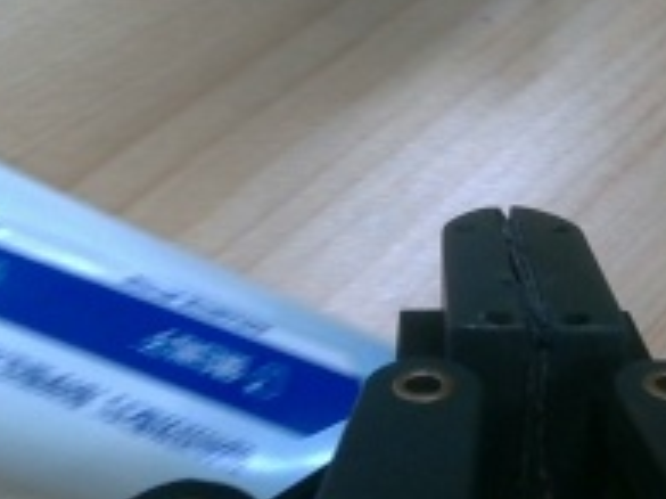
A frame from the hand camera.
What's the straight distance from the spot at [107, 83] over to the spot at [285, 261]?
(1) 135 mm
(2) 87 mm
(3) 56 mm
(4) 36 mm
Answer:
3
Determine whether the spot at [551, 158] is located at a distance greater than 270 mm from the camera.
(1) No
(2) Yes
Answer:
1
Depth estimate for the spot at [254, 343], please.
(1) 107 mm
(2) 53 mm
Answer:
1
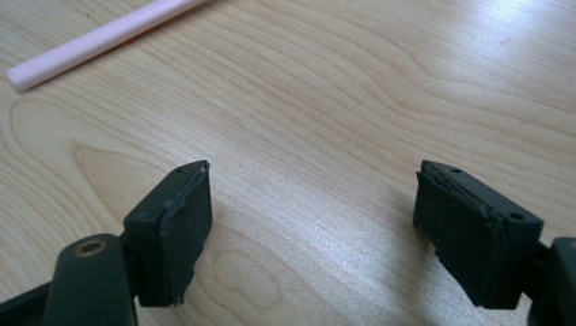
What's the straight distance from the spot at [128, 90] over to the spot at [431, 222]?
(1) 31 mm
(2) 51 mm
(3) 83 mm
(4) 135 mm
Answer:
4
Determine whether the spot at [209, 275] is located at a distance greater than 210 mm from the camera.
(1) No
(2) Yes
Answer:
1
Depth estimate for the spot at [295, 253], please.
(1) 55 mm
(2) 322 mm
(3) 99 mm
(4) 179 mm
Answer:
3
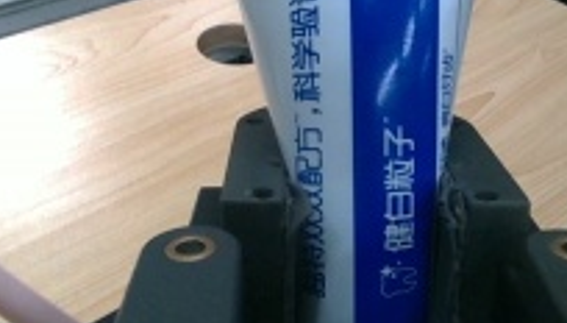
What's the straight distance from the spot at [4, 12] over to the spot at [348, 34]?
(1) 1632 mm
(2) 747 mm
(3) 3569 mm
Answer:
1
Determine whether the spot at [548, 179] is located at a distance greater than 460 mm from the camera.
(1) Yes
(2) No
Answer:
2
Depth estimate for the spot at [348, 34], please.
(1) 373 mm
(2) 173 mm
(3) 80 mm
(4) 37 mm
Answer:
3
